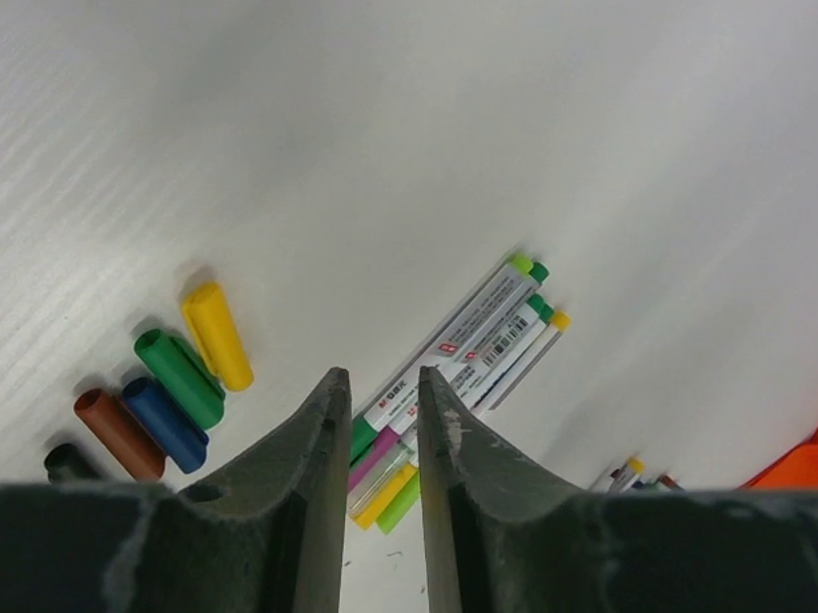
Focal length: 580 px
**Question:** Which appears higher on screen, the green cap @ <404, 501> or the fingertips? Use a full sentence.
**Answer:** The fingertips are higher in the photo.

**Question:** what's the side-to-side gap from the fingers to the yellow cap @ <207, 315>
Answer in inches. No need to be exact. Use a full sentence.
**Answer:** The sideways correction needed to align the end effector with the yellow cap @ <207, 315> is 2 in left.

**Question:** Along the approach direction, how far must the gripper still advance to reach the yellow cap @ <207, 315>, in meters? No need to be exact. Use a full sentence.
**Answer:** Ignoring sideways offset, the yellow cap @ <207, 315> is ahead of the fingertips along the approach axis by 0.04 m.

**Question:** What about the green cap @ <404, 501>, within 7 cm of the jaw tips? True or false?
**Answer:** False

